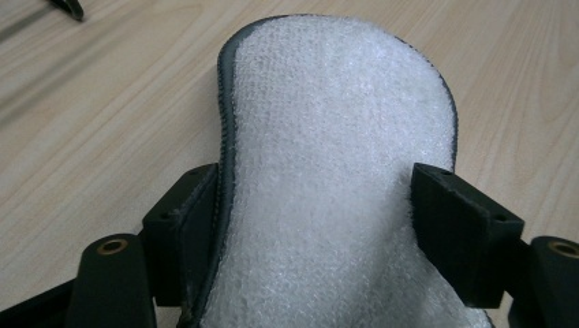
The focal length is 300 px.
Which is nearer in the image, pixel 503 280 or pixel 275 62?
pixel 503 280

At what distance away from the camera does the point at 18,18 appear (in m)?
0.131

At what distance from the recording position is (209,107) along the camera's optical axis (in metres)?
0.125

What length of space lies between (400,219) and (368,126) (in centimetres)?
3.3

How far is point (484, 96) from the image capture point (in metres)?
0.144

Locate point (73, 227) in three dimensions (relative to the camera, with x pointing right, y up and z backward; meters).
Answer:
(-0.075, -0.022, -0.102)

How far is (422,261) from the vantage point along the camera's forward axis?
8.7 centimetres

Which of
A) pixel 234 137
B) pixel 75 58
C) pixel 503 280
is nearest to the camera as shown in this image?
pixel 503 280

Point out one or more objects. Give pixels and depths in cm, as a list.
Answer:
- insole (333, 137): 9.9 cm

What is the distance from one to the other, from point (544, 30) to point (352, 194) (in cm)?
16.9

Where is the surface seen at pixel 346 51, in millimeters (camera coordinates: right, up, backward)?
(23, 46, -121)

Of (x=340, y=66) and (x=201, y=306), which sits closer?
(x=201, y=306)

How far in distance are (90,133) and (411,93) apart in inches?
4.99

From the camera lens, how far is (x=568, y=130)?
0.142 metres

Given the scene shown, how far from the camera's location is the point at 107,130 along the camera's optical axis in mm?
116

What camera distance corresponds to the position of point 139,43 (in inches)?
5.26

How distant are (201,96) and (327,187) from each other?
7.1 centimetres

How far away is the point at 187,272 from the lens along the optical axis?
6.6 cm
